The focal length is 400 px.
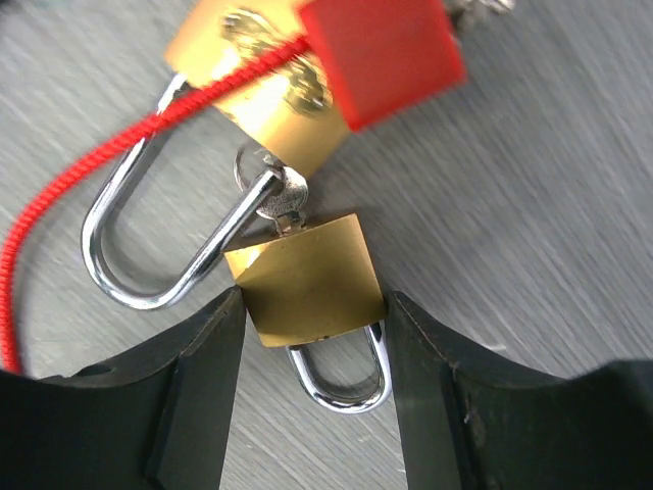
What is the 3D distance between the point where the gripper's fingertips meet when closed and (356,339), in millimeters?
25

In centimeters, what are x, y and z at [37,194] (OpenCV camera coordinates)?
(-10.6, -2.1, 14.7)

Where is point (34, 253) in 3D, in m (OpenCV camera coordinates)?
(-0.113, 0.002, 0.156)

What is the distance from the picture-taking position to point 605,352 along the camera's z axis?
15.2 cm

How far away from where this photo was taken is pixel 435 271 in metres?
0.146

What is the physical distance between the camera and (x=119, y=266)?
0.155 metres

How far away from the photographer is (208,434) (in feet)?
0.326

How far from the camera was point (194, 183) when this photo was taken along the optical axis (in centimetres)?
14.2

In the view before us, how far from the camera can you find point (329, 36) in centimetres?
9.2

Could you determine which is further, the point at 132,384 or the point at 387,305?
the point at 387,305

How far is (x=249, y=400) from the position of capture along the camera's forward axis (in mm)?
173

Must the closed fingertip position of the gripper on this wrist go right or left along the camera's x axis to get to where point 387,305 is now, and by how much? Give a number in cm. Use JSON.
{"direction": "right", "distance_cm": 2.5}

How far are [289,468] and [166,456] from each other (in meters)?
0.129

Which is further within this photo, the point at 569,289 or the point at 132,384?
the point at 569,289

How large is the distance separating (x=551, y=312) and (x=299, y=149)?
0.363 ft

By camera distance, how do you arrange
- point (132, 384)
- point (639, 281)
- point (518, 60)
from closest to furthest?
point (132, 384)
point (518, 60)
point (639, 281)

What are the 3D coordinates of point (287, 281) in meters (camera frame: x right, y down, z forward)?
(-0.011, 0.011, 0.137)

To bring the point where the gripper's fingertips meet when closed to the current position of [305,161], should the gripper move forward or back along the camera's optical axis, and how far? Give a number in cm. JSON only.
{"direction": "back", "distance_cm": 2.6}

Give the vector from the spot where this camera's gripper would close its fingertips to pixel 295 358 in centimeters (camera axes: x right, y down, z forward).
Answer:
(-0.8, 2.6, 1.2)

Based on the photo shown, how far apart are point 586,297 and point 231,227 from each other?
0.131 m

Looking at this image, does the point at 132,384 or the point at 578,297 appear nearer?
the point at 132,384

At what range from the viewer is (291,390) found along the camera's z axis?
16.9 centimetres

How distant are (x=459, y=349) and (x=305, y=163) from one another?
0.230ft

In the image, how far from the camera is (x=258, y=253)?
0.441 feet

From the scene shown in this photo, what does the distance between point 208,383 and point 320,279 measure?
51 millimetres

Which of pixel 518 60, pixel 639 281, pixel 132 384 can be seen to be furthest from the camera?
pixel 639 281

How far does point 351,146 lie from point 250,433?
0.132m
